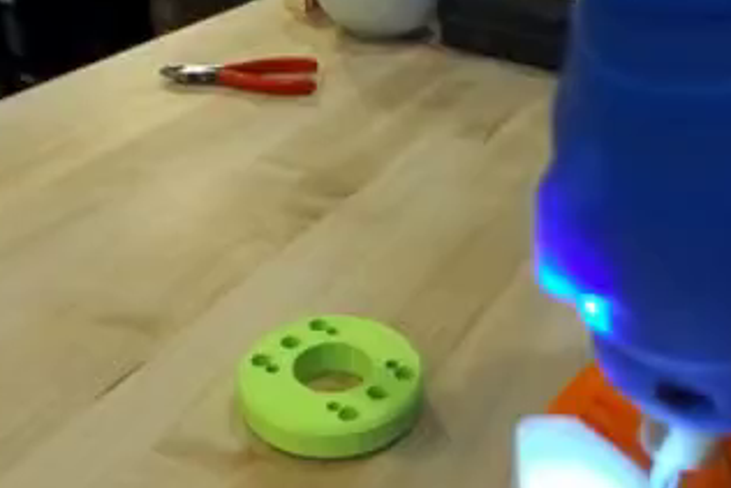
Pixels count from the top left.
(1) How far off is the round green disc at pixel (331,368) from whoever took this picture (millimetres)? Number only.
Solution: 419
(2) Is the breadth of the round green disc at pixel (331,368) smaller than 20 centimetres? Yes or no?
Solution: Yes
